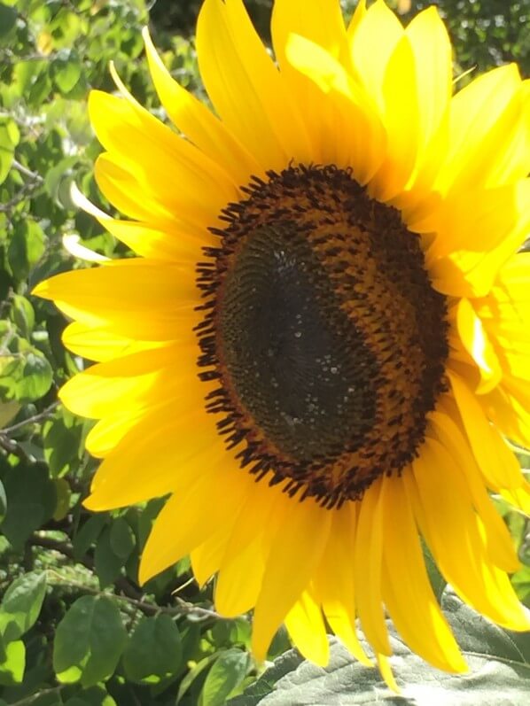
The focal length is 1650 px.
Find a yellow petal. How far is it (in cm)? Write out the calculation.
Position in the image: (413, 583)
Edges: (385, 478), (440, 668)
Apparent size = √((440 - 385)² + (668 - 478)²) = 198 px
True size ≈ 7.5 cm
Depth = focal length × true size / apparent size = 1650 × 7.5 / 198 = 62.5 cm
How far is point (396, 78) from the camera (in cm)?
58.0
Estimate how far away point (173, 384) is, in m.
0.715
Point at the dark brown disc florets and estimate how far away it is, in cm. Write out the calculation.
Position in the image: (320, 334)
Edges: (299, 166), (339, 504)
Apparent size = √((339 - 299)² + (504 - 166)²) = 340 px
True size ≈ 13.6 cm
Depth = focal length × true size / apparent size = 1650 × 13.6 / 340 = 66.0 cm
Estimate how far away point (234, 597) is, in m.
0.684
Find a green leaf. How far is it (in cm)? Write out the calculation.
Position in the image: (89, 641)
Edges: (74, 681), (105, 596)
Apparent size = √((105 - 74)² + (681 - 596)²) = 90 px
True size ≈ 3.8 cm
Depth = focal length × true size / apparent size = 1650 × 3.8 / 90 = 69.7 cm
